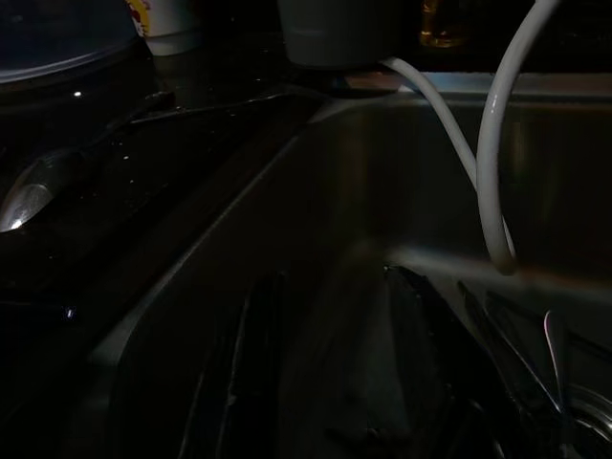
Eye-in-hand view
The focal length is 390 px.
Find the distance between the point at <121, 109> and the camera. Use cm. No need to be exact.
That's 32 cm.
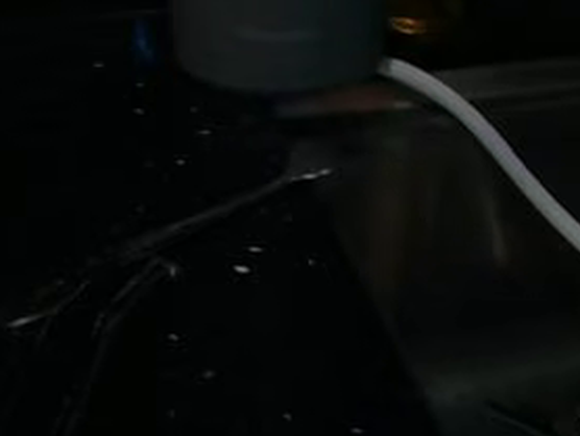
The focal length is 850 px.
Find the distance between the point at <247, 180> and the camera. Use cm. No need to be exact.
That's 34 cm.
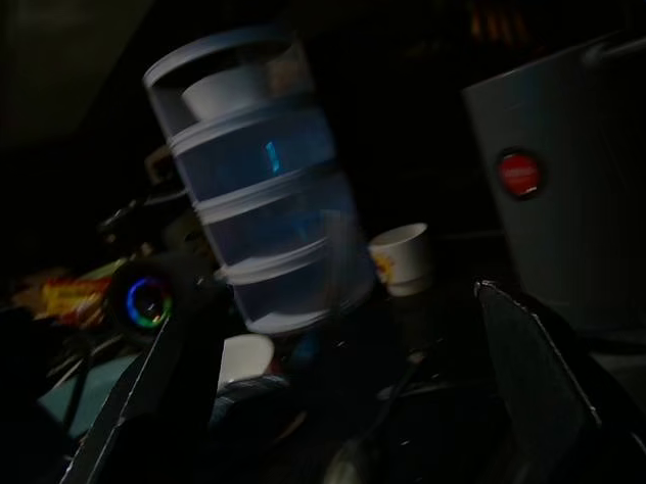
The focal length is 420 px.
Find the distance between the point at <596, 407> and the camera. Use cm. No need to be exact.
That's 7 cm.
